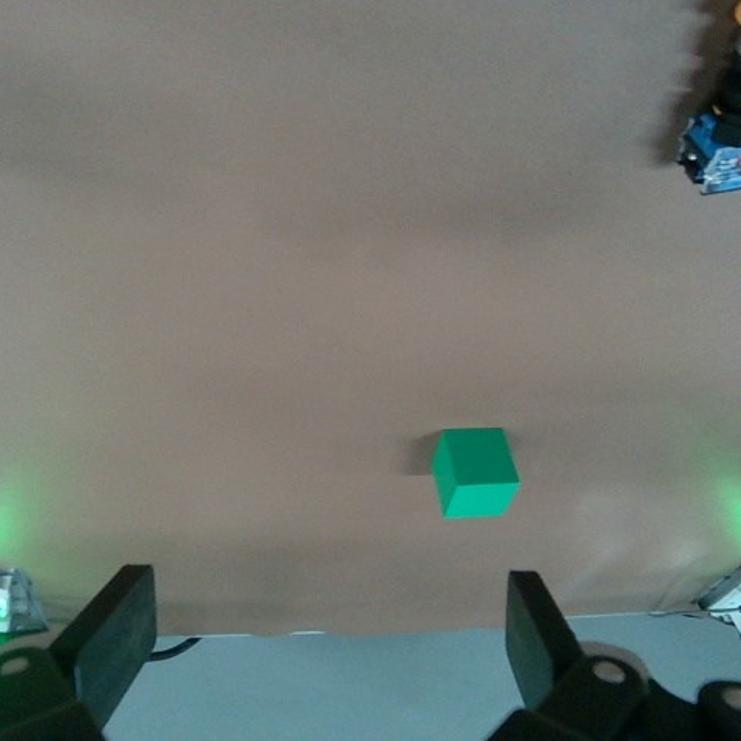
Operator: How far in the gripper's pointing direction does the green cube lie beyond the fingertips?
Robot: For the fingertips to be even with the green cube, the arm must advance 27.0 centimeters.
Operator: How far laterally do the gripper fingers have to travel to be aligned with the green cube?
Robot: Compared with the fingertips, the green cube sits off to the side by 8.8 centimeters to the right.
